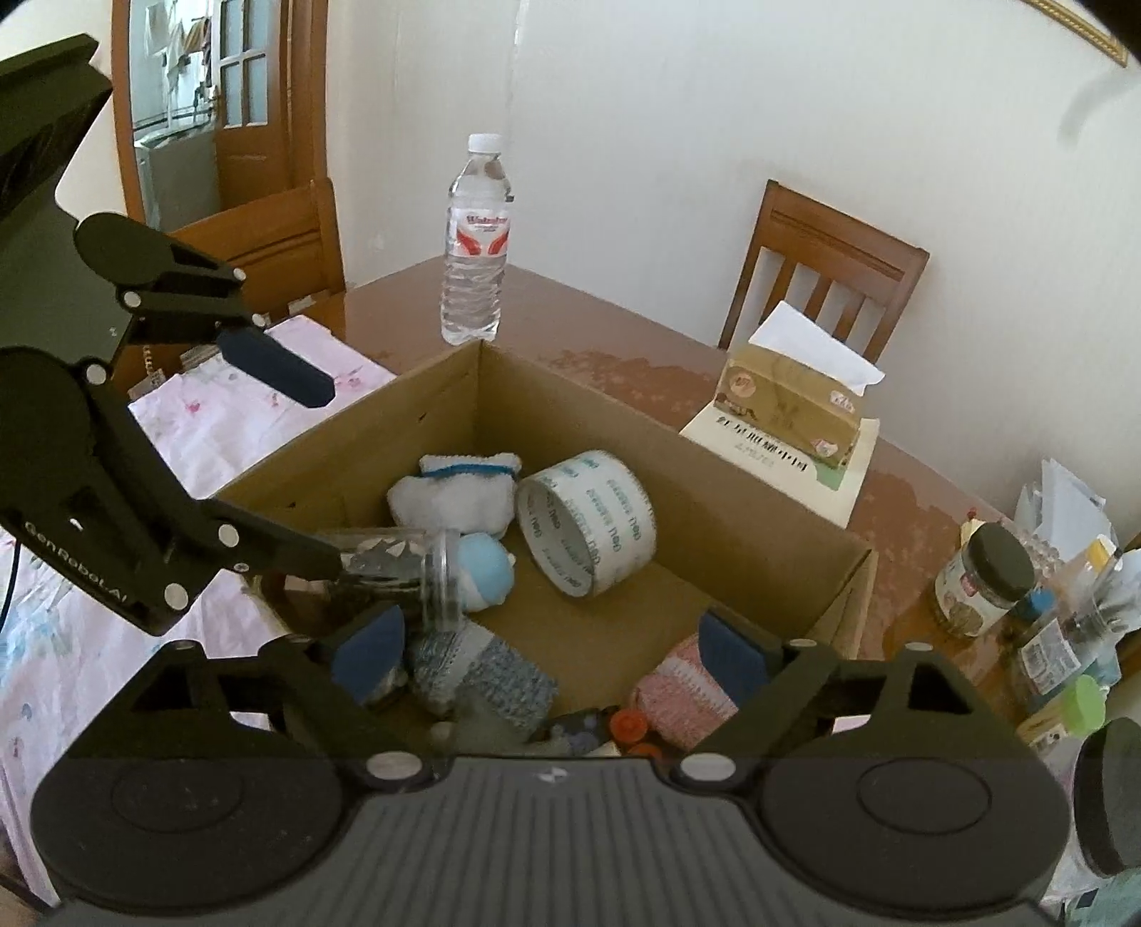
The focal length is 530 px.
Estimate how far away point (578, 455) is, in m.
0.352
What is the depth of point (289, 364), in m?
0.194
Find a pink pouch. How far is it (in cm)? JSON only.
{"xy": [683, 703], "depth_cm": 26.1}
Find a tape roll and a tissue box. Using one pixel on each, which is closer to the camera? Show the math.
Tape roll: at (584, 513), depth ≈ 28.6 cm
Tissue box: at (790, 400), depth ≈ 42.2 cm
Comparison: 28.6 < 42.2
Answer: tape roll
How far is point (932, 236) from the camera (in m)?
0.793
